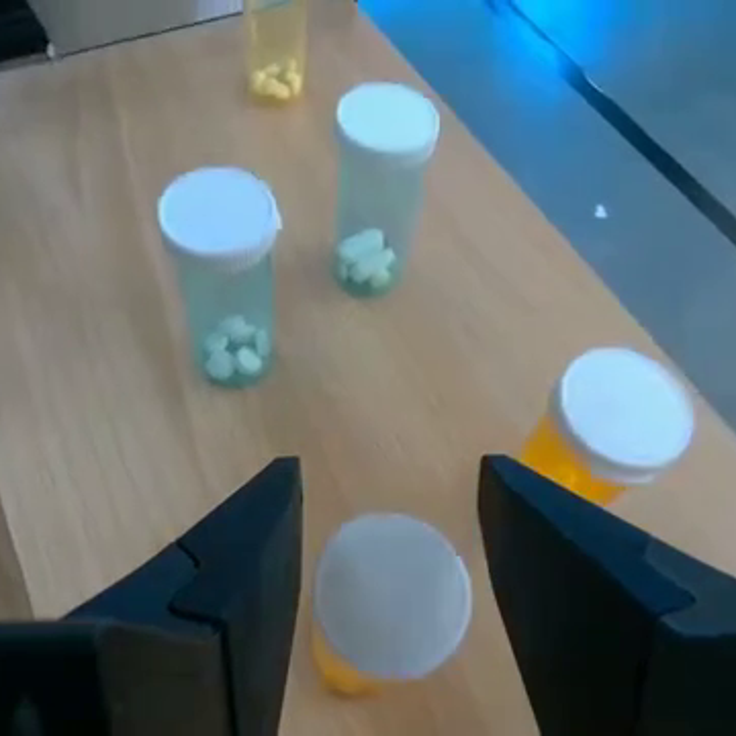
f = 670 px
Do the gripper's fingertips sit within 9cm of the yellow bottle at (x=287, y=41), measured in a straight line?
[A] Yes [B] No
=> B
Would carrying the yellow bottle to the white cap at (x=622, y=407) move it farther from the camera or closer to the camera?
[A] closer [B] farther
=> A
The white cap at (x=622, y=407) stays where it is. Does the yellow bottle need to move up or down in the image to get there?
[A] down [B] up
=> A
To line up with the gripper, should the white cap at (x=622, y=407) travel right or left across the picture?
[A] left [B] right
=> A
